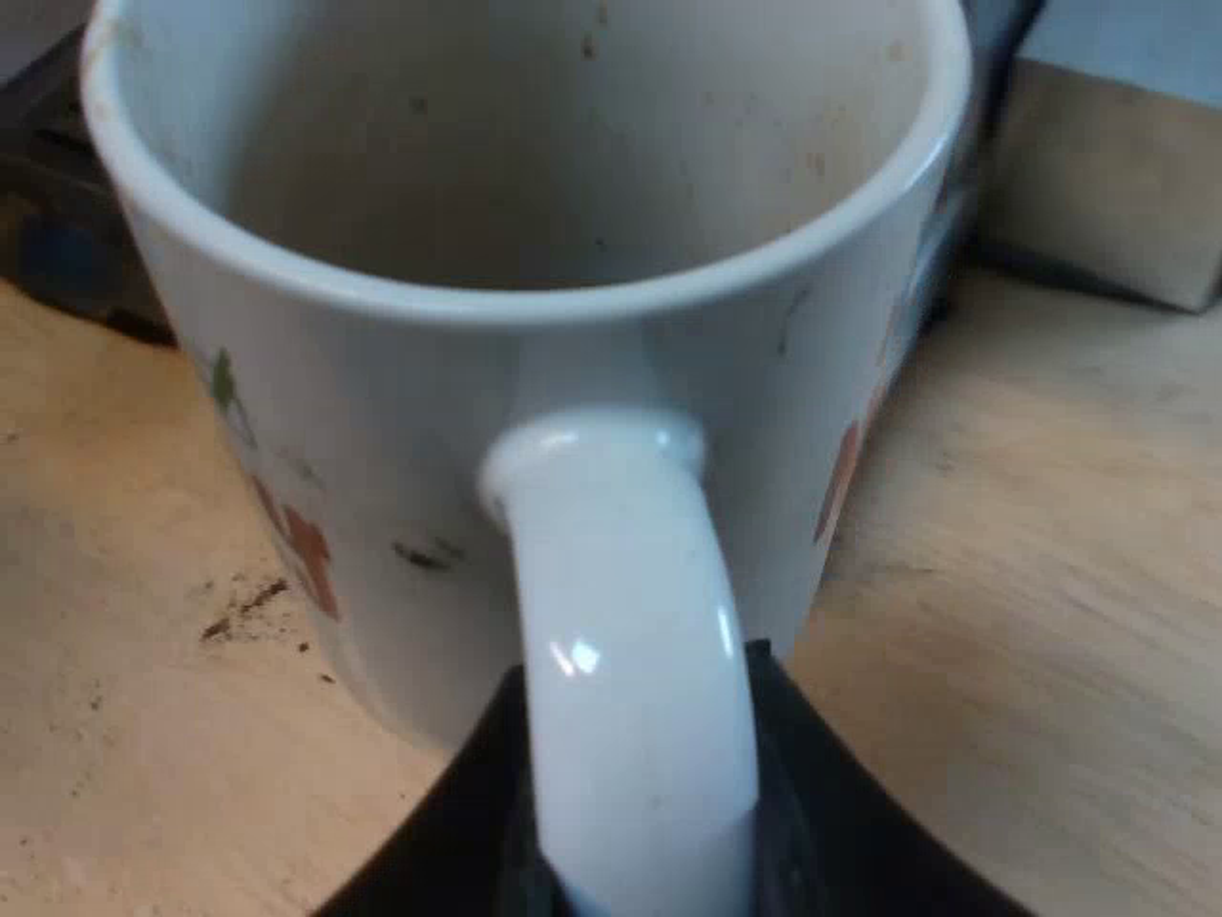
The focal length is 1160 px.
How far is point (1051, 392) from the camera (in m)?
0.385
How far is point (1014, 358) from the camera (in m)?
0.395
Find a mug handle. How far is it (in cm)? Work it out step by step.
Position in the image: (638, 696)
Edge pixels: (527, 683), (742, 648)
Size in the image = √((742 − 527)² + (683 − 648)²) = 218 px
True size ≈ 1.6 cm
Distance from the camera = focal length × true size ÷ size in the image = 1160 × 1.6 ÷ 218 = 8.5 cm
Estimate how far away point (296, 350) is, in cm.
9.8
